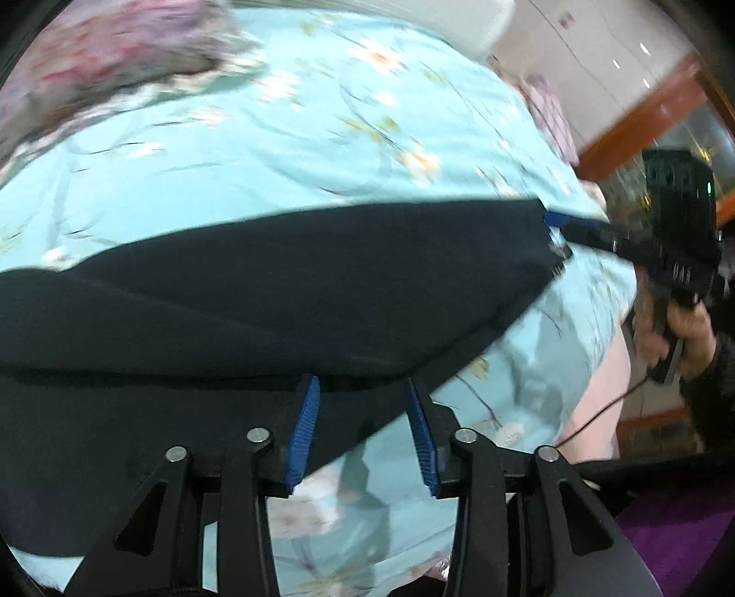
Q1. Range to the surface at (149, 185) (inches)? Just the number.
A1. 6.5

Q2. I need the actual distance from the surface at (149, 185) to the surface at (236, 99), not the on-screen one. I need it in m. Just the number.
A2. 0.145

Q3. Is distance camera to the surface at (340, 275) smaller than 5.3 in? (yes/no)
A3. no

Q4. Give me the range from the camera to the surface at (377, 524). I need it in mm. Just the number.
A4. 156

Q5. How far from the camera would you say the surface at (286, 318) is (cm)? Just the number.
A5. 16.6

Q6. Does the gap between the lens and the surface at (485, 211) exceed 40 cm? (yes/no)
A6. no

